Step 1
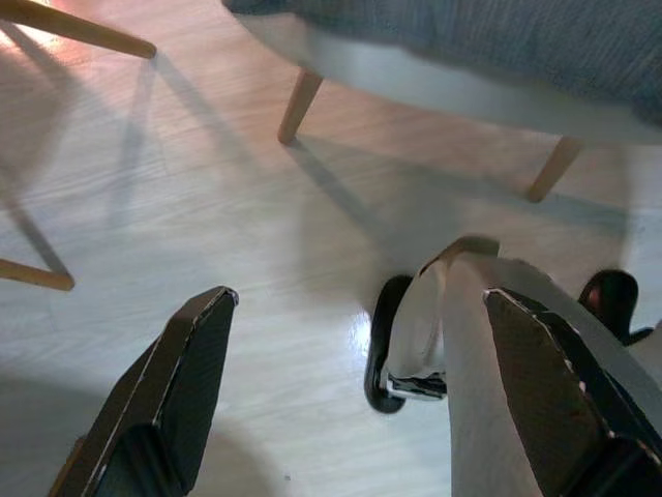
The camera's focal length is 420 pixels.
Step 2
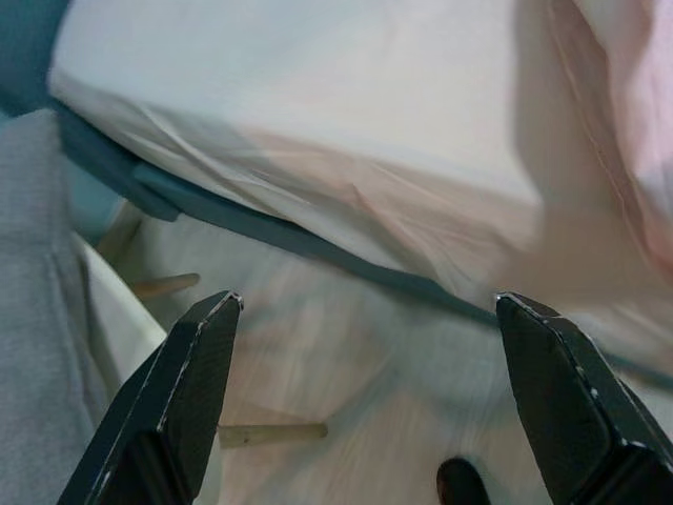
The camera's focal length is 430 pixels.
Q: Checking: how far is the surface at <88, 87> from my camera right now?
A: 47.3 cm
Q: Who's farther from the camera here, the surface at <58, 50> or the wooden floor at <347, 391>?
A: The wooden floor at <347, 391>
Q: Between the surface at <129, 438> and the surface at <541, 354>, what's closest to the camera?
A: The surface at <129, 438>
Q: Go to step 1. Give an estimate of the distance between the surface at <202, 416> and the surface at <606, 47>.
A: 18.4 cm
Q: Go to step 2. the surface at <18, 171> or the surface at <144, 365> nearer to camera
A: The surface at <144, 365>
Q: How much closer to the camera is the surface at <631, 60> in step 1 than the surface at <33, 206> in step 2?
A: 14.7 cm
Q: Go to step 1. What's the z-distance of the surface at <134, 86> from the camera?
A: 67.2 cm
